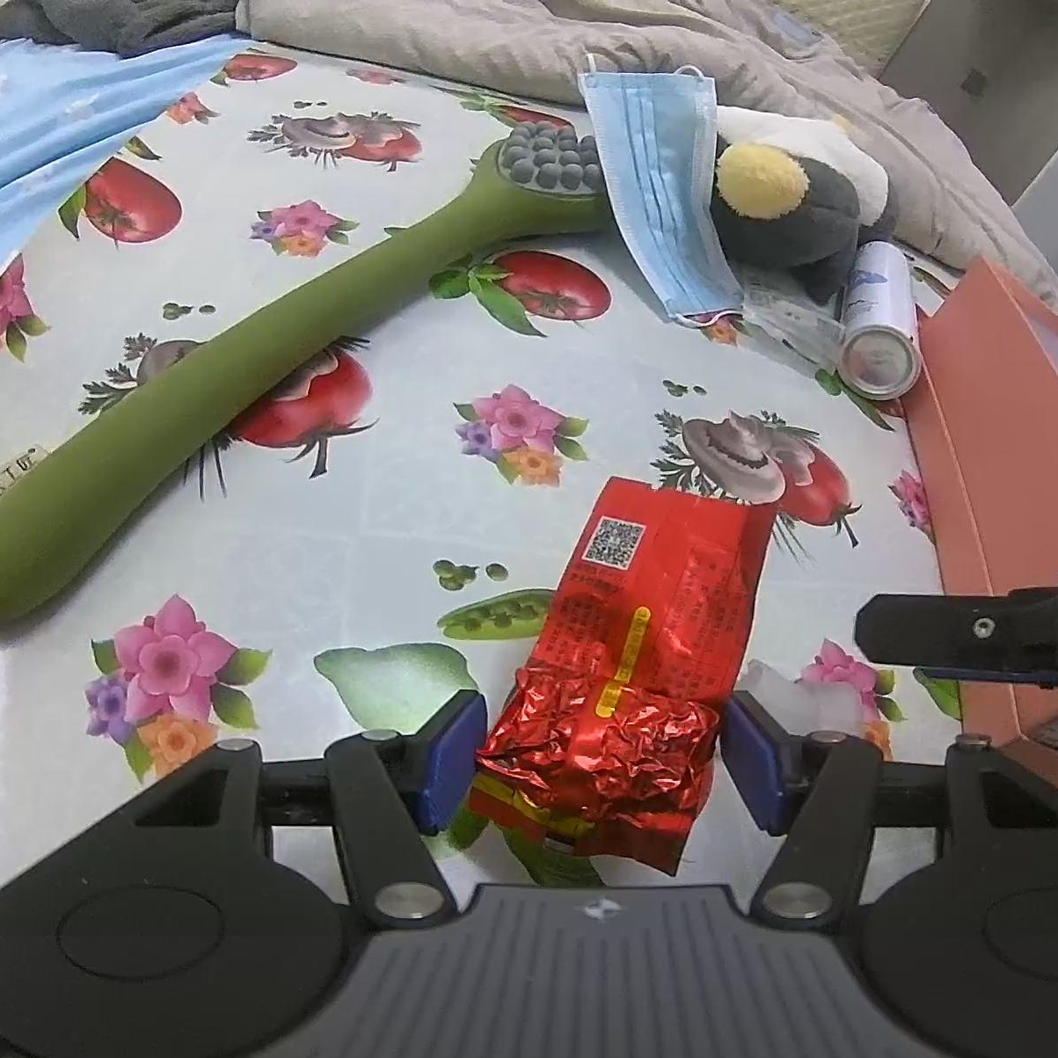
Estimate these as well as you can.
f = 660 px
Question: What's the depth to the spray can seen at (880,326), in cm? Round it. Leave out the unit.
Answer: 39

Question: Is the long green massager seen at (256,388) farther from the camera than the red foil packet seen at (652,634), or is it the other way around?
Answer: long green massager

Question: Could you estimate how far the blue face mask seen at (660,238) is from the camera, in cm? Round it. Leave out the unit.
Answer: 39

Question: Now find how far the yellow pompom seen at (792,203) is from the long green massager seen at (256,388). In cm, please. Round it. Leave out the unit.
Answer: 32

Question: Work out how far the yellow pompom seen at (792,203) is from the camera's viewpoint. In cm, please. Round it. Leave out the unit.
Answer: 36

